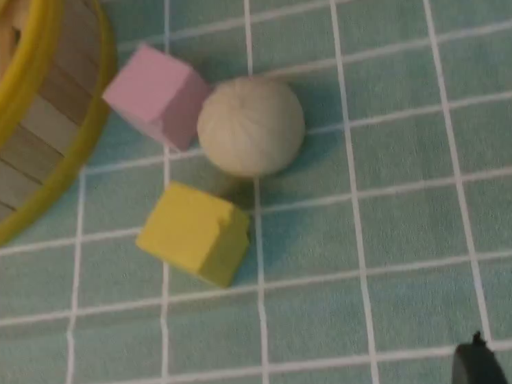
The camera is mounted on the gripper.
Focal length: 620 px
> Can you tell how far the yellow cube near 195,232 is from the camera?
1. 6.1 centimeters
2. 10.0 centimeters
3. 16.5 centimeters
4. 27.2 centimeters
4
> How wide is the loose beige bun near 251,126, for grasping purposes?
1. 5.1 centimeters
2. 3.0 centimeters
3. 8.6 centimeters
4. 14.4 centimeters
1
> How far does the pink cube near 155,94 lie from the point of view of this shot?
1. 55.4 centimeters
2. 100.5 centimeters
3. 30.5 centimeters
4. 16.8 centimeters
3
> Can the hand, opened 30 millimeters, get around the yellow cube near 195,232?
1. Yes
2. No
2
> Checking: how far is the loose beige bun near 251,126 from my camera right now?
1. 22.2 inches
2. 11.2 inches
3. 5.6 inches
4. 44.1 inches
2
